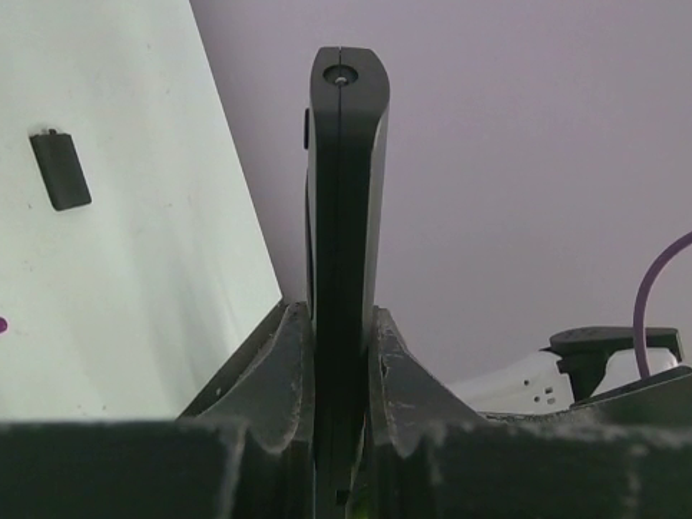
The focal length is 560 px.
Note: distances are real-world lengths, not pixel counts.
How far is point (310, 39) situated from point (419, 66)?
0.496ft

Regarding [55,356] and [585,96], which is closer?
[55,356]

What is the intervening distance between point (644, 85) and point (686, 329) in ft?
1.08

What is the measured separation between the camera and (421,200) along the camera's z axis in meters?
0.77

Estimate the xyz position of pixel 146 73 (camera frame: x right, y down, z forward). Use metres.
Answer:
(-0.203, -0.189, 0.562)

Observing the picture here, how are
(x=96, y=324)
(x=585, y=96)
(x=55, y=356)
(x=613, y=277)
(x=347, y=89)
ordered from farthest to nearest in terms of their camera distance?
1. (x=613, y=277)
2. (x=585, y=96)
3. (x=96, y=324)
4. (x=55, y=356)
5. (x=347, y=89)

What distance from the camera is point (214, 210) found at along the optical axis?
645 millimetres

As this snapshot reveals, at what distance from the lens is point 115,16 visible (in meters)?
0.53

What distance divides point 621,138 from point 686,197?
0.11 m

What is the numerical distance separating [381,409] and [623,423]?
0.15 meters

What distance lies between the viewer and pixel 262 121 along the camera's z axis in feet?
2.57

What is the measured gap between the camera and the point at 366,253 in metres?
0.10

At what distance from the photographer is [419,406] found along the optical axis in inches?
3.30

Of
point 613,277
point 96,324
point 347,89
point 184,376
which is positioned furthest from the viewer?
point 613,277

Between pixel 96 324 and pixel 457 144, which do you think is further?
pixel 457 144

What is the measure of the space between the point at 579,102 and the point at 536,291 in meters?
0.26

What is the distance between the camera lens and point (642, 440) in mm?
35

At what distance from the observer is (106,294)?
441 mm

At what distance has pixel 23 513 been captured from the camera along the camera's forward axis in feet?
0.11

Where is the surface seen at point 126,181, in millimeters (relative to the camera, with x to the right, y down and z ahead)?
(-194, -70, 495)

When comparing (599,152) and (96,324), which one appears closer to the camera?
(96,324)

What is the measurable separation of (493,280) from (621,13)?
14.50 inches

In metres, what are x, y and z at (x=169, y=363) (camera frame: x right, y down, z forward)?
(-0.157, 0.092, 0.504)
